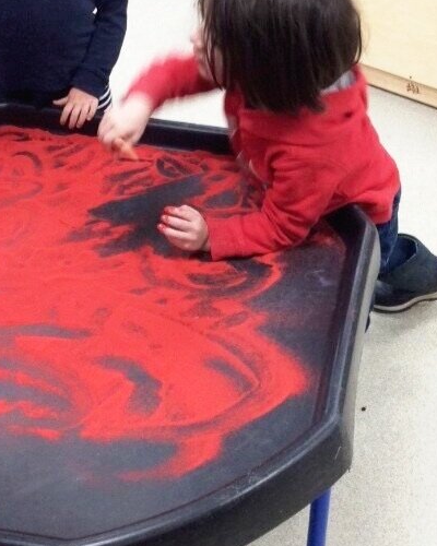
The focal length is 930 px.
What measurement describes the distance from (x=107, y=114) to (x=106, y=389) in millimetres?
458

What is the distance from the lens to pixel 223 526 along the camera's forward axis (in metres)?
0.83

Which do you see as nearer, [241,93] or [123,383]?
[123,383]

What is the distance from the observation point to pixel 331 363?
38.5 inches

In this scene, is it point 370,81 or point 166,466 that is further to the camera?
point 370,81

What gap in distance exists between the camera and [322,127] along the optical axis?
113 cm

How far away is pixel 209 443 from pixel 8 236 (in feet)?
1.44

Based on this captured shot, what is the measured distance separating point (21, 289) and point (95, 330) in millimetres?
118

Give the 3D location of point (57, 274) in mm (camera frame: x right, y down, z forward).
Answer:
(-195, 2, 1123)

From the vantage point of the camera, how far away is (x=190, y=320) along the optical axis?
3.47 ft

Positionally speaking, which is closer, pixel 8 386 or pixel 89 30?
pixel 8 386

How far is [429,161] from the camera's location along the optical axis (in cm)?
199

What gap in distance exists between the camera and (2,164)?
1325 millimetres

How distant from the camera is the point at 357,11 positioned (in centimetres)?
110

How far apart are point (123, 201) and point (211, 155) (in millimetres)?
176

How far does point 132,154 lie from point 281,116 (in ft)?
0.84

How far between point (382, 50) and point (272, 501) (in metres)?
1.52

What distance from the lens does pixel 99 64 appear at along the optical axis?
1.46 meters

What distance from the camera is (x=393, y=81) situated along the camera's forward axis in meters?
2.20

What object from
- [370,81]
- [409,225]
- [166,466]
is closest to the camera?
[166,466]

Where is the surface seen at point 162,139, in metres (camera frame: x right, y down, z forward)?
(-0.08, -0.20, 1.39)

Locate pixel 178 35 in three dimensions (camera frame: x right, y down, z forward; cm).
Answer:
(-11, -64, 246)

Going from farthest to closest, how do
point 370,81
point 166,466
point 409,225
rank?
point 370,81 > point 409,225 > point 166,466
